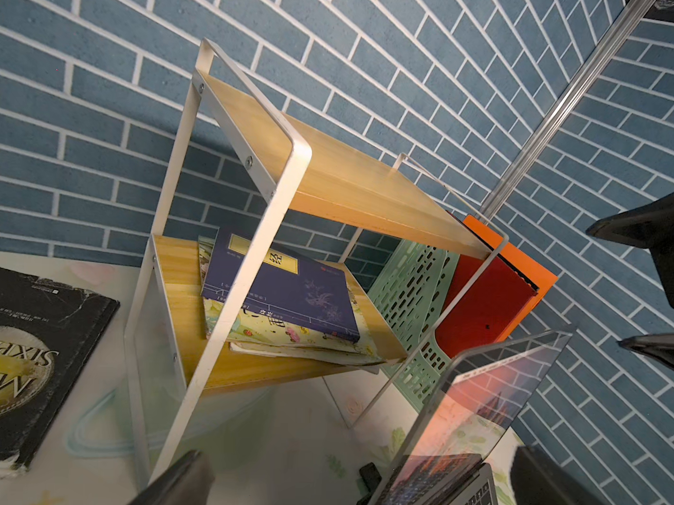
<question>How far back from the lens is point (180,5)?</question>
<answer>41.4 centimetres.</answer>
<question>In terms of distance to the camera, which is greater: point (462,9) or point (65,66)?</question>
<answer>Point (462,9).</answer>
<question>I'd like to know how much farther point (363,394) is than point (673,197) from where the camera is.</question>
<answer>38.0 centimetres.</answer>
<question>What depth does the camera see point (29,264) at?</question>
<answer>48.1 centimetres.</answer>
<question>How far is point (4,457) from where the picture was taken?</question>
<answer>28.5 centimetres.</answer>
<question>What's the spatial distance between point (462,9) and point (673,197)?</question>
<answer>50.6 centimetres.</answer>
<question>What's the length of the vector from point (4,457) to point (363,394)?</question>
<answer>43.8 centimetres.</answer>
